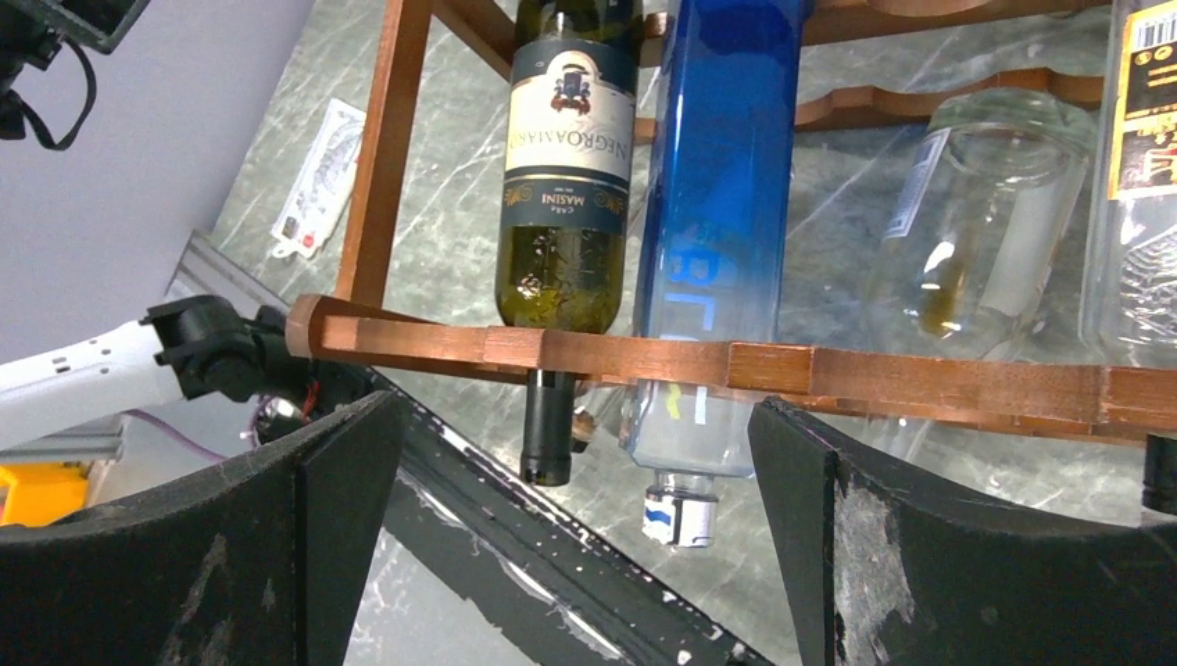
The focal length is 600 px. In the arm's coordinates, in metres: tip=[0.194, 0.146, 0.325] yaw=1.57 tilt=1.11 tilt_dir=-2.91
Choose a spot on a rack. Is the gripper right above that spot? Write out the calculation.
Rack: at (1097, 403)
Going straight down, the gripper lands at: (715, 423)
Error right in the picture: about 0.119 m
Error up in the picture: about 0.000 m
Picture right, in the arm's axes = (cos(yaw), sin(yaw)) = (cos(1.57), sin(1.57)) = (0.001, 1.000)
Picture up, in the arm's axes = (-sin(yaw), cos(yaw)) = (-1.000, 0.001)
Move = error right * picture right + error up * picture up = 0.119 * (0.001, 1.000) + 0.000 * (-1.000, 0.001) = (0.000, 0.119) m
New position = tip + move = (0.194, 0.146) + (0.000, 0.119) = (0.194, 0.265) m
Length of the move = sqrt(0.000^2 + 0.119^2) = 0.119 m
Lined up (within 0.02 m)? 0.119 >= 0.02, so no
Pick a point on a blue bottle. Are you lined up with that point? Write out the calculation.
Blue bottle: at (712, 243)
Going straight down, the gripper lands at: (715, 423)
Error right in the picture: about 0.005 m
Error up in the picture: about 0.079 m
Picture right, in the arm's axes = (cos(yaw), sin(yaw)) = (cos(1.57), sin(1.57)) = (0.001, 1.000)
Picture up, in the arm's axes = (-sin(yaw), cos(yaw)) = (-1.000, 0.001)
Move = error right * picture right + error up * picture up = 0.005 * (0.001, 1.000) + 0.079 * (-1.000, 0.001) = (-0.079, 0.005) m
New position = tip + move = (0.194, 0.146) + (-0.079, 0.005) = (0.115, 0.151) m
Length of the move = sqrt((-0.079)^2 + 0.005^2) = 0.079 m
Lined up (within 0.02 m)? 0.079 >= 0.02, so no
